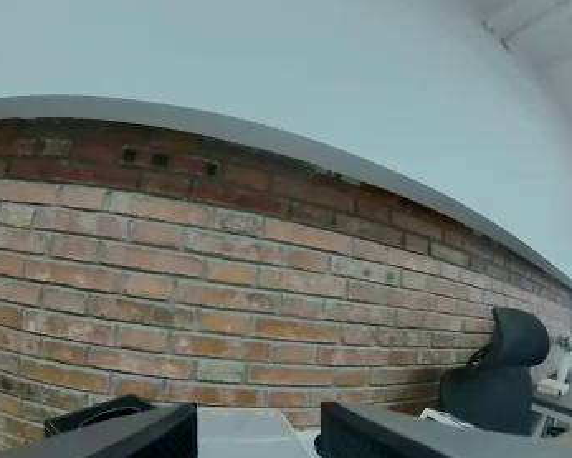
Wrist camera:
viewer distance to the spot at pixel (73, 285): 16.3 in.
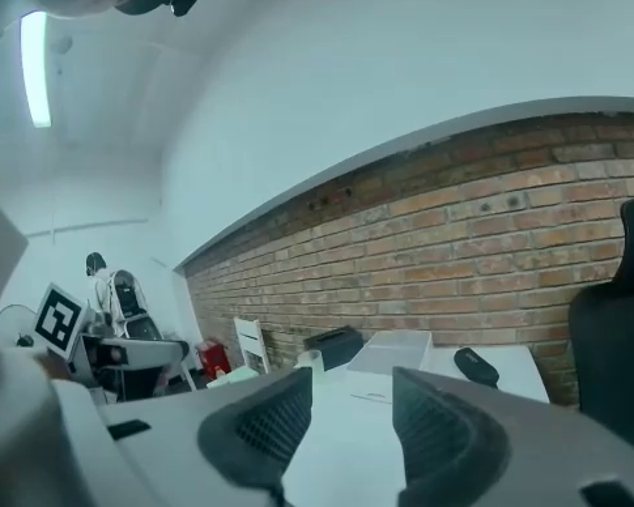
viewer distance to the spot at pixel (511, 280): 15.7 in.
